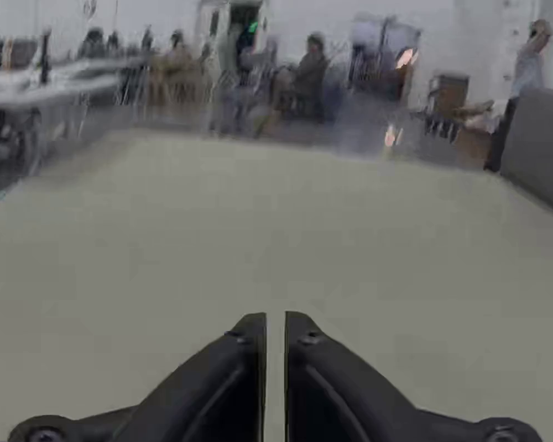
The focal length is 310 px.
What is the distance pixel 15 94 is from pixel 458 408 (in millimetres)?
1446

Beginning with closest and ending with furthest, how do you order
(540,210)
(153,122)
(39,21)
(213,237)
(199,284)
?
(199,284) < (213,237) < (540,210) < (153,122) < (39,21)

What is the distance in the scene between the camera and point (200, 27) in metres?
5.873

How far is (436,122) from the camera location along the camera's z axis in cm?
521.2

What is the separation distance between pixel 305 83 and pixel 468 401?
4.256 m

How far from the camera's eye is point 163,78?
13.920 ft

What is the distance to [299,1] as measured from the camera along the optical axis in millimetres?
5705

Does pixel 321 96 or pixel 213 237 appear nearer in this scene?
pixel 213 237

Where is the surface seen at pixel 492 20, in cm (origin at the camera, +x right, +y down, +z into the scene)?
(575.8, -500.6, 577.0)

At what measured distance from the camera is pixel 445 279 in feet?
2.073

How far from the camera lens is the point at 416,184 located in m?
1.176

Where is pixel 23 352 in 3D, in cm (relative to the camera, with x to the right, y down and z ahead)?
(-37.3, 21.3, 35.0)

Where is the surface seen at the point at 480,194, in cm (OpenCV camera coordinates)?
(86.0, -8.8, 114.8)

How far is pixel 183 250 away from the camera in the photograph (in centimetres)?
65.3

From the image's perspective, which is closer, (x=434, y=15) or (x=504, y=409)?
(x=504, y=409)

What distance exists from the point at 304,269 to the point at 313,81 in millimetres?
3959

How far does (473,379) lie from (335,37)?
725.9 centimetres

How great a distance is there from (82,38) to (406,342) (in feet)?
27.478

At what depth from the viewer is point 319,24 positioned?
5974mm

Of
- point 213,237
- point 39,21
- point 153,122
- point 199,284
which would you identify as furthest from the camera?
point 39,21

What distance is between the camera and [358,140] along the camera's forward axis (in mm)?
4172

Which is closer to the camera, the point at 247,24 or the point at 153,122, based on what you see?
the point at 153,122

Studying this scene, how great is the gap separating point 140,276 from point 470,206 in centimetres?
108.6
